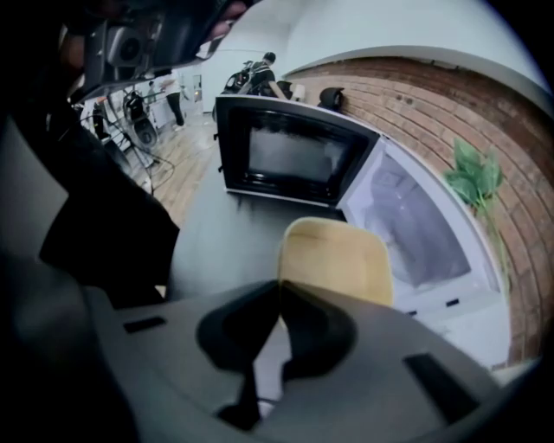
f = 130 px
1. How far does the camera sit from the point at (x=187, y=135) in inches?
~93.7 in.
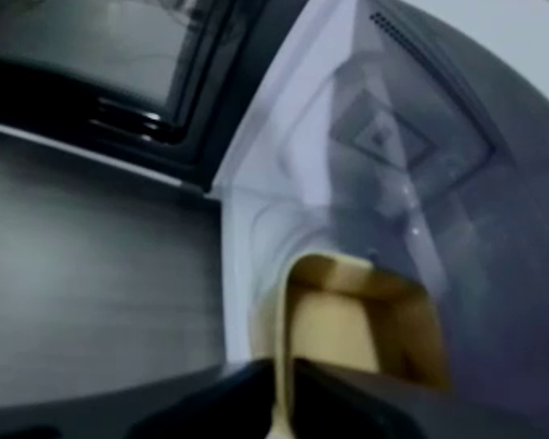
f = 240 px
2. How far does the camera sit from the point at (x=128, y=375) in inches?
~5.3 in.
